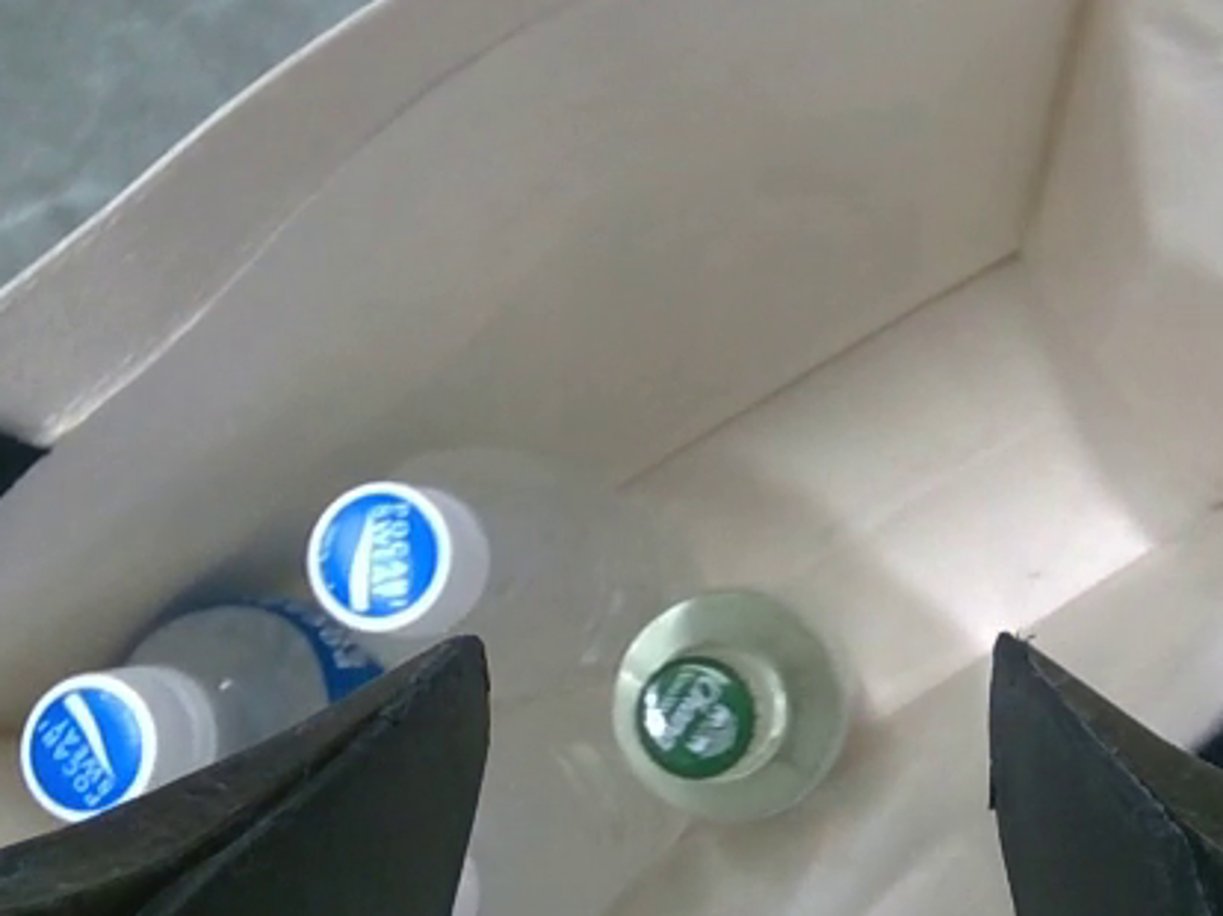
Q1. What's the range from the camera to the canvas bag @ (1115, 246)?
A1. 303 mm

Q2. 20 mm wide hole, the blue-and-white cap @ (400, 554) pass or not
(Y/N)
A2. N

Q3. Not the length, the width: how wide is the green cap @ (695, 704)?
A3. 26 mm

